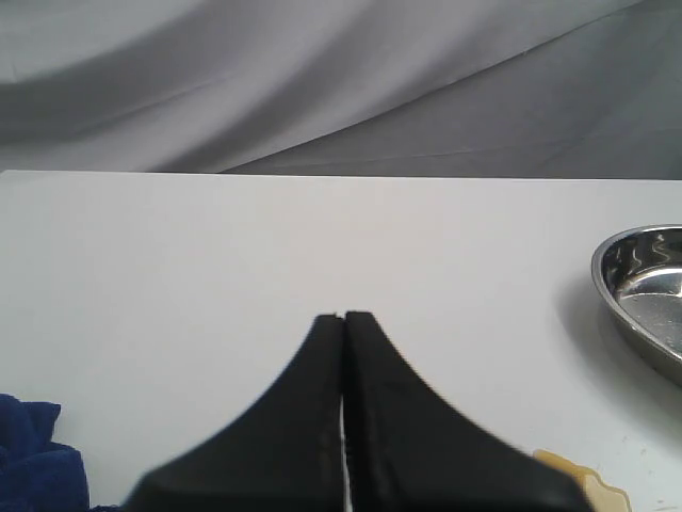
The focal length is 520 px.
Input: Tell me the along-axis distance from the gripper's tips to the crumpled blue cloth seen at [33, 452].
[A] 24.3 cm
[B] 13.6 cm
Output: [B] 13.6 cm
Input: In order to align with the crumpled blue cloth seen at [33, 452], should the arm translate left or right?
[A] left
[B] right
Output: [A] left
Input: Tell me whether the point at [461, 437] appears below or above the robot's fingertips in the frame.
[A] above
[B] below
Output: [B] below
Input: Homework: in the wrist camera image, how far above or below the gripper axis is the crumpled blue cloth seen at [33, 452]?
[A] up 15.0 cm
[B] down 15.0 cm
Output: [B] down 15.0 cm
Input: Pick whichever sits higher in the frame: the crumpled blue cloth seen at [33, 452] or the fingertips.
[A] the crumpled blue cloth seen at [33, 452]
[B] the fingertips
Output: [B] the fingertips
